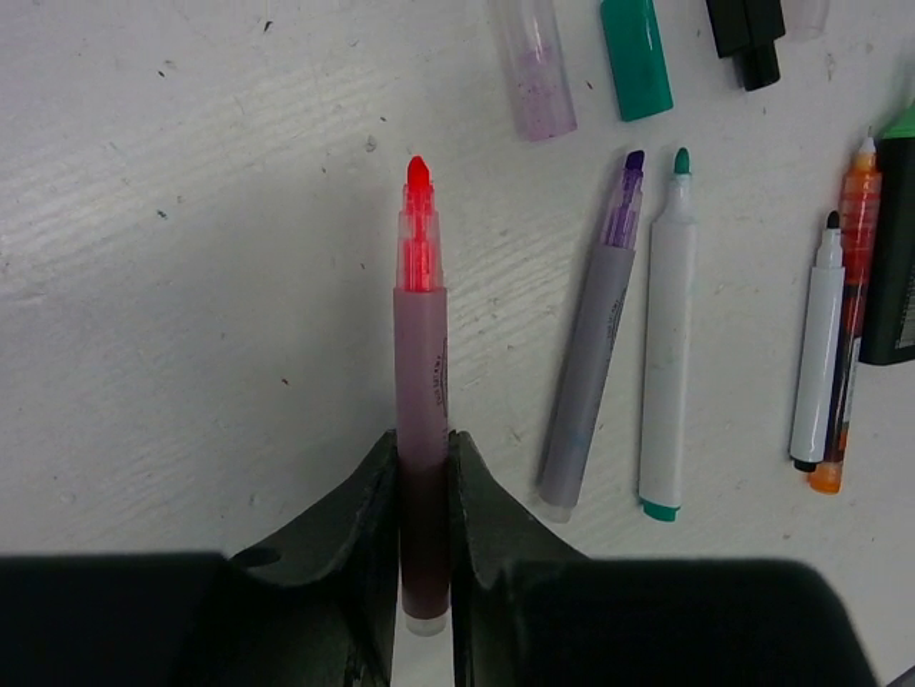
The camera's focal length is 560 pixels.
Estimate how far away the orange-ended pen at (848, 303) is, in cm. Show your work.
Actual size ~ 12.0 cm
Edges: (827, 493), (867, 138)
Size in pixels = sqrt((867 - 827)**2 + (493 - 138)**2) = 357 px
Distance = focal length * actual size / size in pixels = 560 * 12.0 / 357 = 18.8 cm
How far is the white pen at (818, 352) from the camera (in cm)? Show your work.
Actual size ~ 8.8 cm
Edges: (804, 471), (836, 213)
Size in pixels = sqrt((836 - 804)**2 + (471 - 213)**2) = 260 px
Distance = focal length * actual size / size in pixels = 560 * 8.8 / 260 = 19.0 cm
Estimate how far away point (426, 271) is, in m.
0.111
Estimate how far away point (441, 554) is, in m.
0.120
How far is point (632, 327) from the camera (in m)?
0.165
